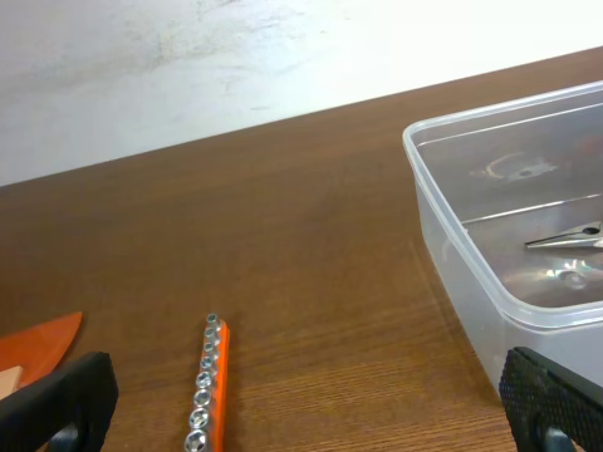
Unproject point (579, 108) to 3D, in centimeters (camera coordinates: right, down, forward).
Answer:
(20.1, -8.5, 28.6)

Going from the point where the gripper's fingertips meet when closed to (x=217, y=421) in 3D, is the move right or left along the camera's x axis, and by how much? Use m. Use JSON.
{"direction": "left", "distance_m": 0.054}

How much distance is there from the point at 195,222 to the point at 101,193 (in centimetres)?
19.3

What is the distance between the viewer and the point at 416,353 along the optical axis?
268 millimetres

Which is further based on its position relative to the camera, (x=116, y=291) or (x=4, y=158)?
(x=4, y=158)

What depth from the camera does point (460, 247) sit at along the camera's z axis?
202 millimetres

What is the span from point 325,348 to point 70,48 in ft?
1.765

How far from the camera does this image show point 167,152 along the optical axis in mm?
621

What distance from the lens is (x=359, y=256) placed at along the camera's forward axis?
0.351 m

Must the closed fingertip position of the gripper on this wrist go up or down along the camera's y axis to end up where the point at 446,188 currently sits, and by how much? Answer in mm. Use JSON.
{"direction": "up", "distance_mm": 64}

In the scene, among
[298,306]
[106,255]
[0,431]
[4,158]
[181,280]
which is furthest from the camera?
[4,158]

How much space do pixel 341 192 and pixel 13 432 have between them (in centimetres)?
38.5

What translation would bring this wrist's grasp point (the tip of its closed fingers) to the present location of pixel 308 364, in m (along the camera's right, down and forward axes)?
(0.003, 0.061, 0.185)

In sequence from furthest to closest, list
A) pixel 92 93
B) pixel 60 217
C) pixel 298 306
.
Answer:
pixel 92 93
pixel 60 217
pixel 298 306

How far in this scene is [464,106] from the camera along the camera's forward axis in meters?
0.525

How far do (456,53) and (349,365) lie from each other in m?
0.493

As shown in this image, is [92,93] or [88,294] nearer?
[88,294]

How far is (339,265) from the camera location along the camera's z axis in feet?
1.142

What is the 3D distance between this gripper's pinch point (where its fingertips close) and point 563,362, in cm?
14.8

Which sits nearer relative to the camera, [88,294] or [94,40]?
[88,294]

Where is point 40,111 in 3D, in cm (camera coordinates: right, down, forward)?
(-38.1, -16.8, 60.3)

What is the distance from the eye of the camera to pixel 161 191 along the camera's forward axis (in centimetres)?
52.6

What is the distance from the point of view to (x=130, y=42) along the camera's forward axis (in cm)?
55.7

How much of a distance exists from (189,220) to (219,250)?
0.077m

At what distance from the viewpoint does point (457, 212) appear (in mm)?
340

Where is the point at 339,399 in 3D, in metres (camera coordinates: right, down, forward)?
(0.024, 0.109, 0.255)

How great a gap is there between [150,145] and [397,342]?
1.692ft
